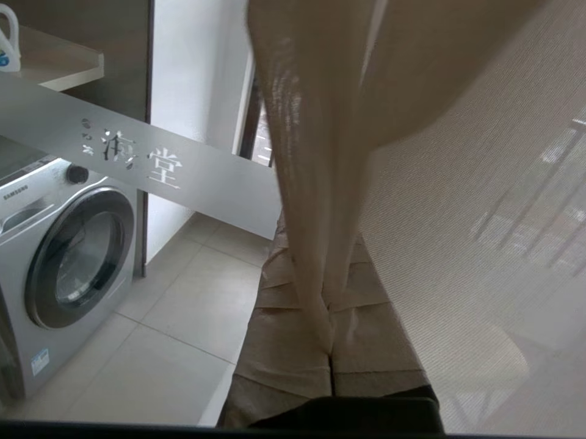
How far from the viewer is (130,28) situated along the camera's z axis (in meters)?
1.165

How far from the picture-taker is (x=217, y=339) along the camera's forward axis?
5.329ft

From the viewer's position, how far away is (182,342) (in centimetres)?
157.7

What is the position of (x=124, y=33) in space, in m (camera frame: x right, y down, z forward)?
(-0.506, -0.560, 1.171)

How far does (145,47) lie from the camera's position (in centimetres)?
119.8

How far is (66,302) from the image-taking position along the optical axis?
3.974 ft

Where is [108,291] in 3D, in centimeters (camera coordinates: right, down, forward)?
(-69.8, 27.3, 146.3)

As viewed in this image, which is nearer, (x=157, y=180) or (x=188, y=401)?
(x=157, y=180)

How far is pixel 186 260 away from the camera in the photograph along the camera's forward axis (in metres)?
1.910

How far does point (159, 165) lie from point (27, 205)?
79.5 cm

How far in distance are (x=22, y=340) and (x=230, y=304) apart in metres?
0.836

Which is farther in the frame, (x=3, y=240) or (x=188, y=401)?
(x=188, y=401)

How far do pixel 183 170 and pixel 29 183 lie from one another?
0.804 metres

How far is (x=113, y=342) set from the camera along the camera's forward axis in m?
1.504

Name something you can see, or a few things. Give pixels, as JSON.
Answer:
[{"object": "sheer", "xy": [310, 182]}]

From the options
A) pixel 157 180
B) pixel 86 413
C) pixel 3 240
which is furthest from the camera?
pixel 86 413

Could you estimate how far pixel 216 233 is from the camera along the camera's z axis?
2.090 metres

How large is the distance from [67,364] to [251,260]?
3.006 ft
